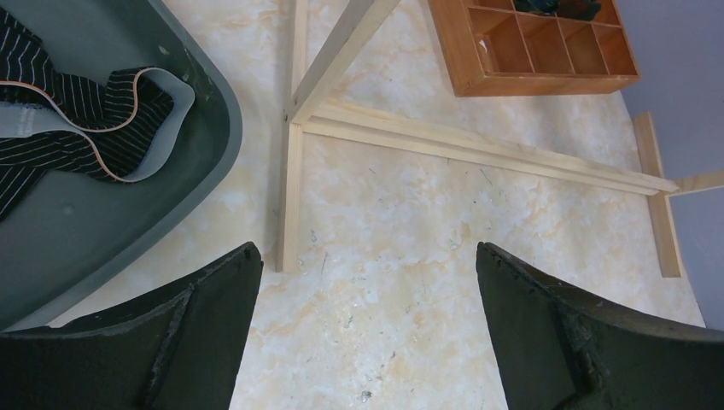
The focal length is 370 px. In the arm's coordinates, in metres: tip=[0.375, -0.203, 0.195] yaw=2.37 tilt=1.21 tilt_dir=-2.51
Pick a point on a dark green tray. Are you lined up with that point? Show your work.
Dark green tray: at (226, 128)
Spot straight below the gripper: (279, 287)
Gap right in the picture ≈ -0.057 m
Gap up in the picture ≈ 0.102 m
Picture right, in the arm's axes = (cos(yaw), sin(yaw)) = (cos(2.37), sin(2.37)) = (-0.717, 0.697)
Picture up, in the arm's axes = (-sin(yaw), cos(yaw)) = (-0.697, -0.717)
Move = gap right * picture right + gap up * picture up = -0.057 * (-0.717, 0.697) + 0.102 * (-0.697, -0.717) = (-0.030, -0.113) m
Target = tip + move = (0.375, -0.203) + (-0.030, -0.113) = (0.345, -0.316) m
Length of the move = sqrt((-0.030)^2 + (-0.113)^2) = 0.117 m
Lined up (within 0.02 m)? 0.117 >= 0.02, so no
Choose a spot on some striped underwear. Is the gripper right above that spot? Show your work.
Striped underwear: at (85, 120)
Spot straight below the gripper: (279, 287)
Gap right in the picture ≈ -0.145 m
Gap up in the picture ≈ 0.100 m
Picture right, in the arm's axes = (cos(yaw), sin(yaw)) = (cos(2.37), sin(2.37)) = (-0.717, 0.697)
Picture up, in the arm's axes = (-sin(yaw), cos(yaw)) = (-0.697, -0.717)
Move = gap right * picture right + gap up * picture up = -0.145 * (-0.717, 0.697) + 0.100 * (-0.697, -0.717) = (0.034, -0.173) m
Target = tip + move = (0.375, -0.203) + (0.034, -0.173) = (0.409, -0.376) m
Length of the move = sqrt(0.034^2 + (-0.173)^2) = 0.176 m
Lined up (within 0.02 m)? 0.176 >= 0.02, so no
